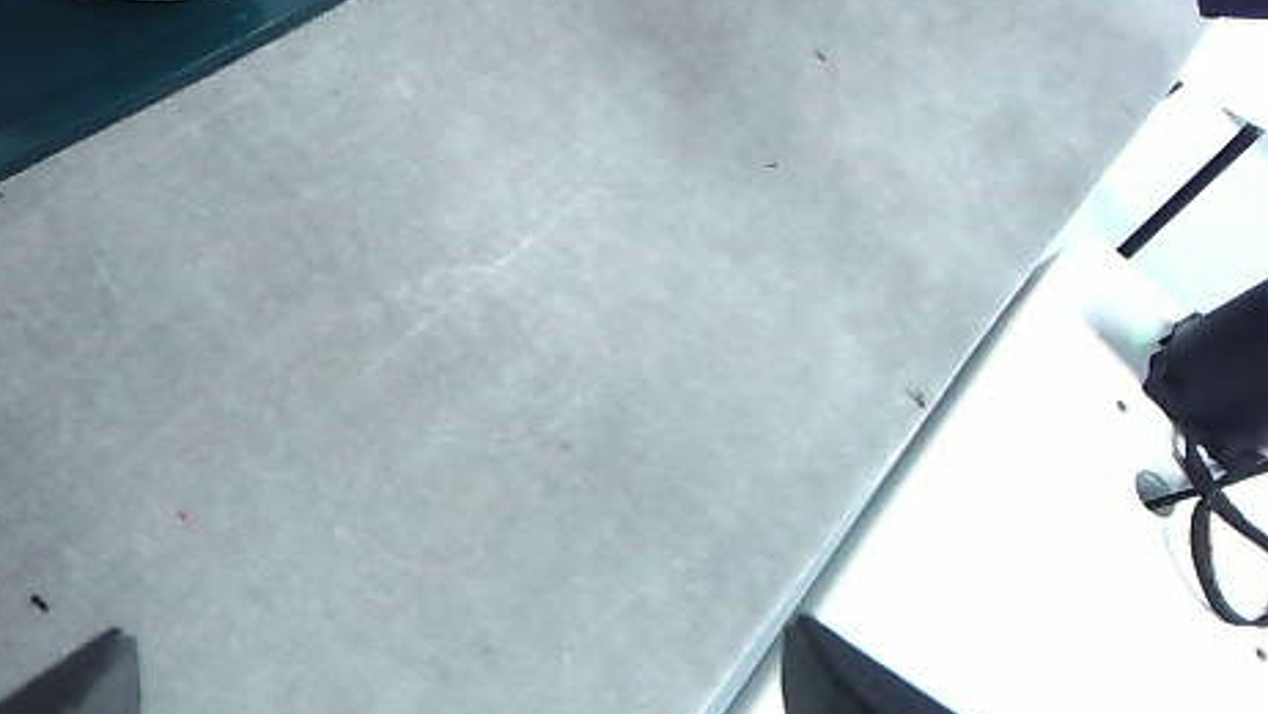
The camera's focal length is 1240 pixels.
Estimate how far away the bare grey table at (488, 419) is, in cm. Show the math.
Actual size ~ 25.8 cm
Edge pixels: (130, 121), (756, 643)
Size in the image = sqrt((756 - 130)**2 + (643 - 121)**2) = 815 px
Depth = focal length * actual size / size in the image = 1240 * 25.8 / 815 = 39.3 cm
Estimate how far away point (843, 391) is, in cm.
45.7
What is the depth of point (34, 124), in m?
0.373
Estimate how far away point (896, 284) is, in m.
0.494
